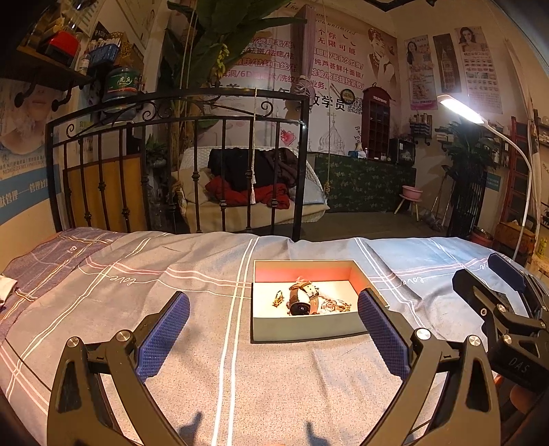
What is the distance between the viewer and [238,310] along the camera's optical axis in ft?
1.020

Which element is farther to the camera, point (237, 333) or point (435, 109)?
point (435, 109)

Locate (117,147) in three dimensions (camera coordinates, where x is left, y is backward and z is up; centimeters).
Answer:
(66.8, -66.1, 35.6)

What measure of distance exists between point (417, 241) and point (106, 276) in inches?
33.73

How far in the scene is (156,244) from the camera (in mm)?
473

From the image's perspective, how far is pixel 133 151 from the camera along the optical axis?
1.012 m

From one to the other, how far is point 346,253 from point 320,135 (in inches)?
99.15

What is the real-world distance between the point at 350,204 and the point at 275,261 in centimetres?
242.1

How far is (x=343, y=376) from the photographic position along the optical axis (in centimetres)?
19.9

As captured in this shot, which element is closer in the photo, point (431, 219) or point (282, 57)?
point (282, 57)

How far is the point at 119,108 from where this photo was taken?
0.606 metres

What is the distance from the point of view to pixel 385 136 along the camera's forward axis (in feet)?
8.837

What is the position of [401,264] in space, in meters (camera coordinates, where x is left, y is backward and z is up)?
(-0.311, -0.444, -0.081)

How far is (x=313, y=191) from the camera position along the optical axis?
1.586 meters

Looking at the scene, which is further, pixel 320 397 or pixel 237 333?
pixel 237 333

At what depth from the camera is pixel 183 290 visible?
0.334 metres

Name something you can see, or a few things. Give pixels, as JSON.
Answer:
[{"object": "black iron bed rail", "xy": [178, 113]}]

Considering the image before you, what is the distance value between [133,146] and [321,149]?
230.9cm
